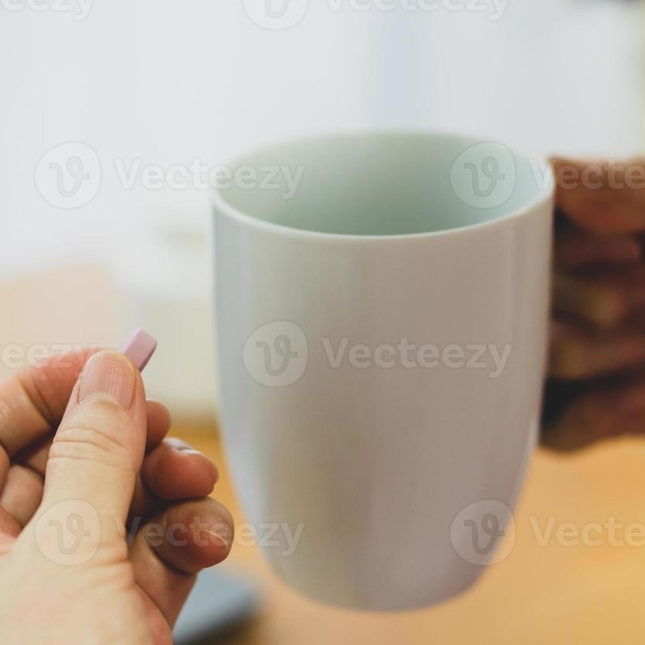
Along the camera's viewing axis, the white ceramic mug at (383, 357) is fifteen inches out.
The camera is separated from the spot at pixel (22, 632) by fourteen inches.
distance from the spot at pixel (312, 510) to the white ceramic mug at (383, 357) is roughly two inches
From the spot at pixel (22, 632) to the spot at pixel (320, 262) it is four inches.
